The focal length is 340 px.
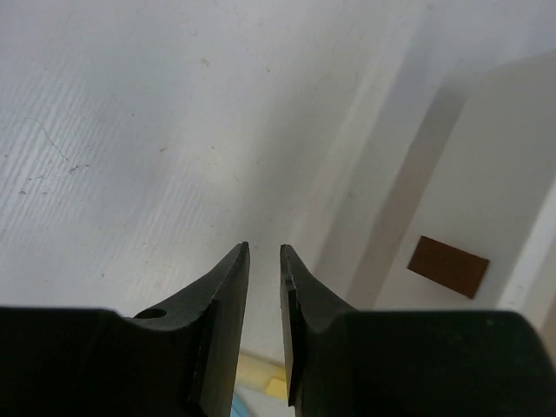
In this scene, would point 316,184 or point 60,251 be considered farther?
point 316,184

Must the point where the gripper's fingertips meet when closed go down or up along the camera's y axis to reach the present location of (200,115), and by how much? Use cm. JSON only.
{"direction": "up", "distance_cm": 8.4}

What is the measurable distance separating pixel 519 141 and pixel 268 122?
156mm

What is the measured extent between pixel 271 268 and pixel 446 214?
0.450 feet

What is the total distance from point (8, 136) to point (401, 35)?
288mm

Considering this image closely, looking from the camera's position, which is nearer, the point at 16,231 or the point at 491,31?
the point at 16,231

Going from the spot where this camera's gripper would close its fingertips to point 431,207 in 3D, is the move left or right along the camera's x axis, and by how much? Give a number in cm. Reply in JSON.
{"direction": "right", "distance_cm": 9.6}

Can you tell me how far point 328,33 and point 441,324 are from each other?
10.40 inches

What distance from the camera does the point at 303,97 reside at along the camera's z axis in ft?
0.839

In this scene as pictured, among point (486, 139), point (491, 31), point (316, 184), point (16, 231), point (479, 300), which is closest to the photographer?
point (479, 300)

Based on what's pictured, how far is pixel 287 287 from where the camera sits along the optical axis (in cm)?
9.6

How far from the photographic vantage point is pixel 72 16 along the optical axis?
8.04 inches

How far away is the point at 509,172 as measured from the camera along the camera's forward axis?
0.539 ft

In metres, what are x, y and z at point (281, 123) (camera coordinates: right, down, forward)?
(0.002, -0.067, 0.254)

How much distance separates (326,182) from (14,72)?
0.217 m

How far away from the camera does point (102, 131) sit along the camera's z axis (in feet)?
0.721

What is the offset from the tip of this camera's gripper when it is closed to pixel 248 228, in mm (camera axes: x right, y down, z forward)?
(-16, -5, 111)

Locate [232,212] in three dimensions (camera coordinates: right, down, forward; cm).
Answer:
(-3.4, -0.1, 25.4)

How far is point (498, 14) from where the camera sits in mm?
294

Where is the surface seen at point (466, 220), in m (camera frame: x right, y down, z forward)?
(0.097, 0.003, 0.175)

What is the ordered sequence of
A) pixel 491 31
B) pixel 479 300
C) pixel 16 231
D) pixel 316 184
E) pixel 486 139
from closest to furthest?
pixel 479 300 < pixel 486 139 < pixel 16 231 < pixel 316 184 < pixel 491 31

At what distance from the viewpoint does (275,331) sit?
28.3 centimetres

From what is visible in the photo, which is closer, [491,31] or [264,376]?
[264,376]

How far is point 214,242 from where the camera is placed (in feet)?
0.834

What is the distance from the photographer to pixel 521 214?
15.1 centimetres

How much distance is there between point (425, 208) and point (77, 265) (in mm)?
229

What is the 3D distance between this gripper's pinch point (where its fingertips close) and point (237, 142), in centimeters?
12.1
